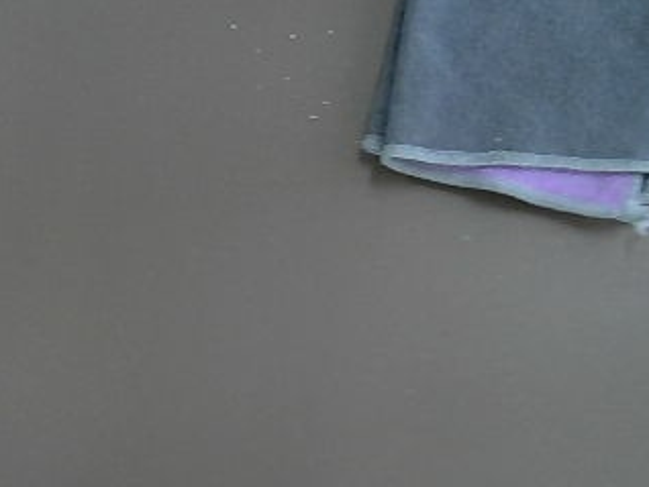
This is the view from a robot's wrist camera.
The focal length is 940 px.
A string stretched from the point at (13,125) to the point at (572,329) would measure 10.0 inches.
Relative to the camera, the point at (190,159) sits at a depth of 16.1 inches.
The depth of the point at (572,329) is 15.1 inches.
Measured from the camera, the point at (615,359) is 15.0 inches away.
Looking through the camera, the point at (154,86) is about 16.5 inches away.
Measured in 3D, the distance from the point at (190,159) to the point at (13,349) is 4.3 inches.
